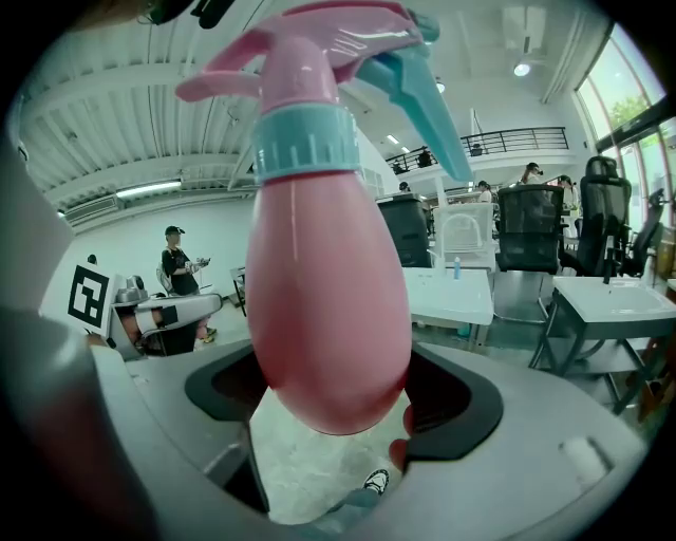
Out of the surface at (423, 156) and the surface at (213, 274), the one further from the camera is the surface at (423, 156).
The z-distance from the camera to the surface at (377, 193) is 283 cm.
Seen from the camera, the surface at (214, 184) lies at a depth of 312 cm.
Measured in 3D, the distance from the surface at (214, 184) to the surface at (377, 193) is 390 cm.
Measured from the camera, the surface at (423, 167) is 502 cm away.
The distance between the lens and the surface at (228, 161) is 223 cm.
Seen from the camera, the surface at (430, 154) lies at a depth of 482 cm.
